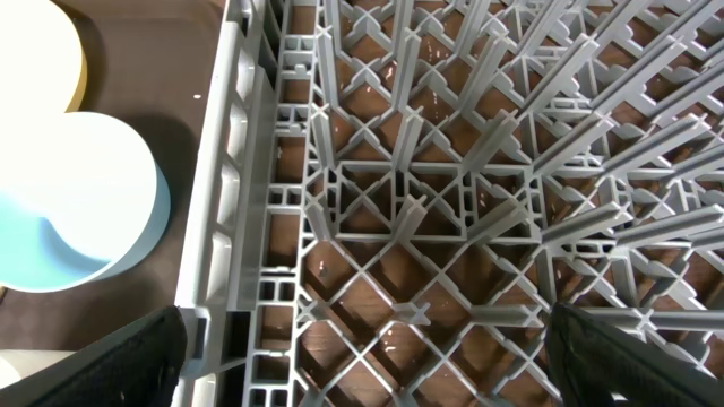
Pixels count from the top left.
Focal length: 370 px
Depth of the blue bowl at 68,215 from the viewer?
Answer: 27.3 centimeters
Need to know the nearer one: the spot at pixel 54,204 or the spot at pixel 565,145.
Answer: the spot at pixel 565,145
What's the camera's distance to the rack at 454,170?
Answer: 27.3 centimeters
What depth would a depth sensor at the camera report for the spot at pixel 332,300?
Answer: 25.6 centimeters
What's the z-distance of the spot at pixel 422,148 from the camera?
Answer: 28.6 centimeters
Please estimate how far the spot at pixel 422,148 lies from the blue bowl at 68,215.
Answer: 27.3 centimeters
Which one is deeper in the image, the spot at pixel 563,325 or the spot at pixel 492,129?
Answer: the spot at pixel 492,129
